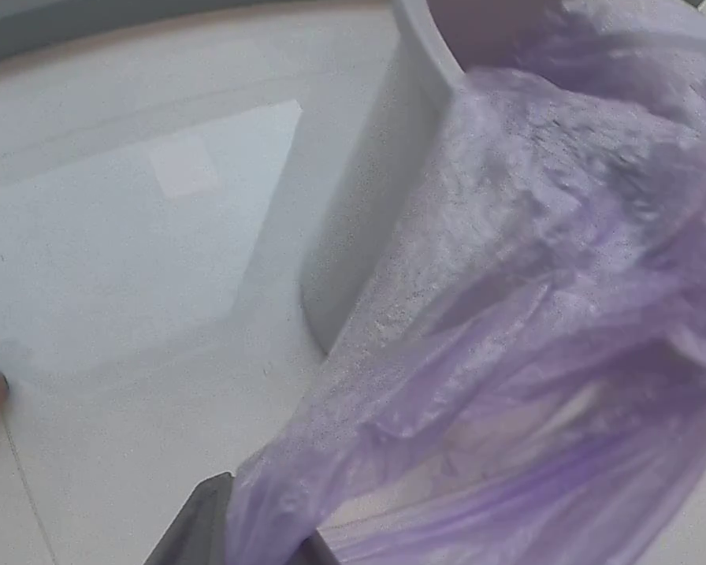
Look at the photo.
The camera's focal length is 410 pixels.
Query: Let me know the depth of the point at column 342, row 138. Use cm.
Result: around 40.1 centimetres
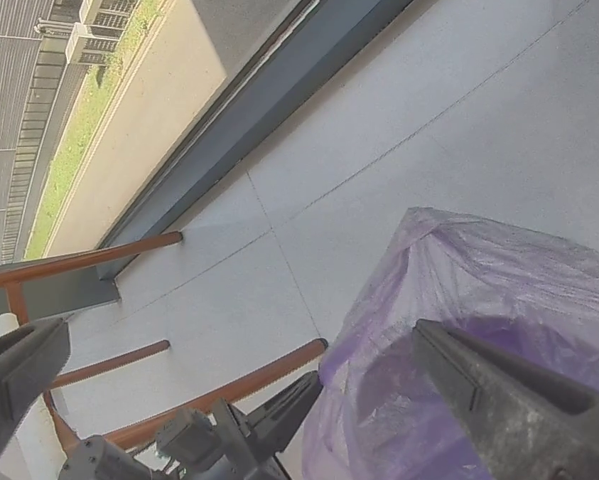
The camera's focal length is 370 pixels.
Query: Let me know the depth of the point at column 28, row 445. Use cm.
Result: around 29.9 centimetres
